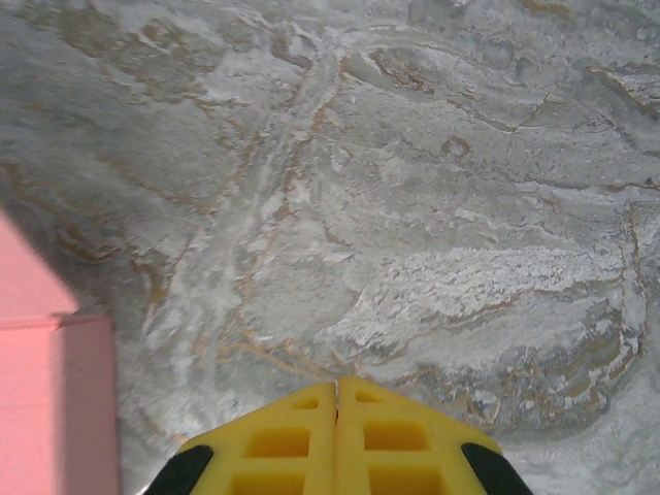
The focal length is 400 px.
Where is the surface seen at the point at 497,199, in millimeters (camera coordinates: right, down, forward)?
(88, -26, 214)

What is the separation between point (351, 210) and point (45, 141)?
0.177 m

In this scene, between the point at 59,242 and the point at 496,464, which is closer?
the point at 496,464

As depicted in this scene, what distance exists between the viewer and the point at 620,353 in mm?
207

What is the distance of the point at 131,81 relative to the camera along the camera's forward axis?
0.738 feet

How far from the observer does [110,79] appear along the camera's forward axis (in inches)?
8.88

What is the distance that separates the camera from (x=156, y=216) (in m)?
0.220

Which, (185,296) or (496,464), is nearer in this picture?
(496,464)

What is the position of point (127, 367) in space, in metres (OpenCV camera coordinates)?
(-0.111, 0.065, 0.217)

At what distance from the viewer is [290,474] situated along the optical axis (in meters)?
0.058

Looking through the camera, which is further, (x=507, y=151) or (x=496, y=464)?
(x=507, y=151)

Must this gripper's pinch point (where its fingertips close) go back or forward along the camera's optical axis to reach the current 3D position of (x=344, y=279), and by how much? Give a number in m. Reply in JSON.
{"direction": "forward", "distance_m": 0.121}

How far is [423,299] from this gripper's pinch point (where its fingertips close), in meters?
0.129

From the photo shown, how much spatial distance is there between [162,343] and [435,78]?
0.678ft

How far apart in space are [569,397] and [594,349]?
0.093 feet

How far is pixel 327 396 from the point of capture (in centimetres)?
8.2

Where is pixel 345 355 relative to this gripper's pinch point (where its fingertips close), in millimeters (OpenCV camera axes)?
(7, 21, 119)

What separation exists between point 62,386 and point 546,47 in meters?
0.294

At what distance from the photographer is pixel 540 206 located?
0.698 feet

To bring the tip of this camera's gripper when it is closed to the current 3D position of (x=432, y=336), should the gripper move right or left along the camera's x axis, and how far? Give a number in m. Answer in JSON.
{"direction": "right", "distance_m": 0.052}

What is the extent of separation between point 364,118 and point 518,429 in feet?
0.601

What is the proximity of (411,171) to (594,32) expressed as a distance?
0.125 metres

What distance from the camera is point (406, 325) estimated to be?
0.212 meters

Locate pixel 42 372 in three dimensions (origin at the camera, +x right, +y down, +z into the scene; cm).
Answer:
(-15.7, 6.8, 21.6)

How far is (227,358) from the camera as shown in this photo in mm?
215
